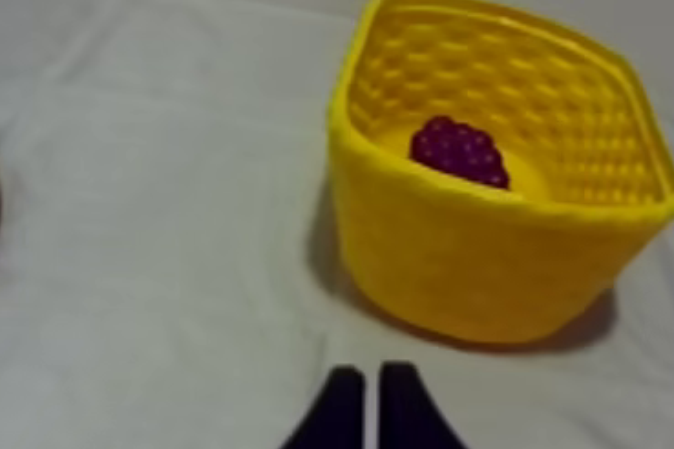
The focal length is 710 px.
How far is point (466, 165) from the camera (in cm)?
40.9
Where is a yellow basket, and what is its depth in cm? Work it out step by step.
Position in the image: (484, 261)
Endpoints: (329, 122), (658, 231)
Apparent size = sqrt((658 - 329)^2 + (231 - 122)^2) = 347 px
Real size: about 15.9 cm
Depth = focal length * real size / apparent size = 710 * 15.9 / 347 = 32.5 cm
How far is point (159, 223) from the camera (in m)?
0.387
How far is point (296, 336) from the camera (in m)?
0.349
